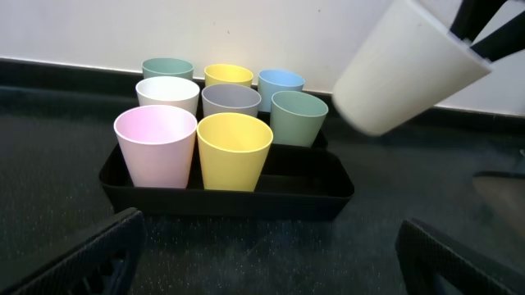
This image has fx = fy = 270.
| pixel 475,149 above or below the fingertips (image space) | Above. |
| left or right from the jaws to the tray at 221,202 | Left. |
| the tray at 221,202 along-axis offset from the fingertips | 5.5 in. |
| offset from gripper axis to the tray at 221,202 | Left: 1.7 in; down: 3.6 in. |
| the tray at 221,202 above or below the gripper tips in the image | Above. |
